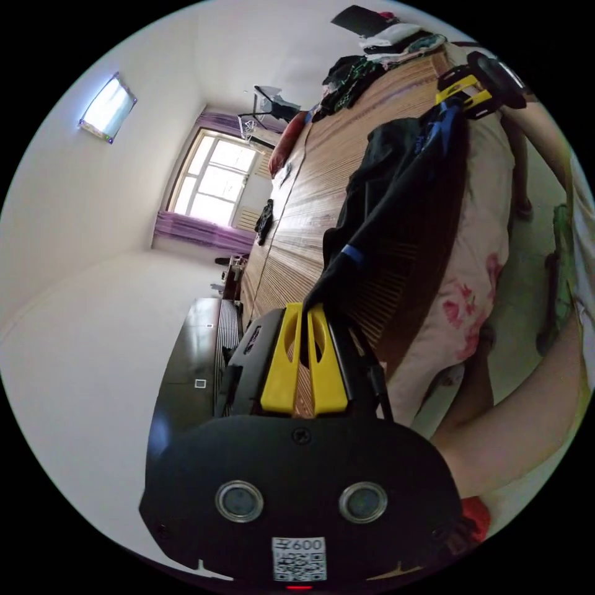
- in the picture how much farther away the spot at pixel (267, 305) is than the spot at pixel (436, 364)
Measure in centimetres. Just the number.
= 86.4
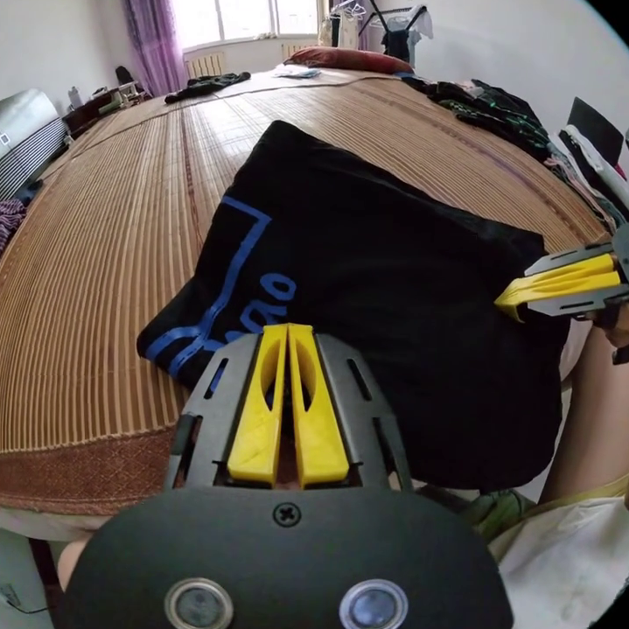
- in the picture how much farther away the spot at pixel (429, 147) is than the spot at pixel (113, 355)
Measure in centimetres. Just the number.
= 30.4
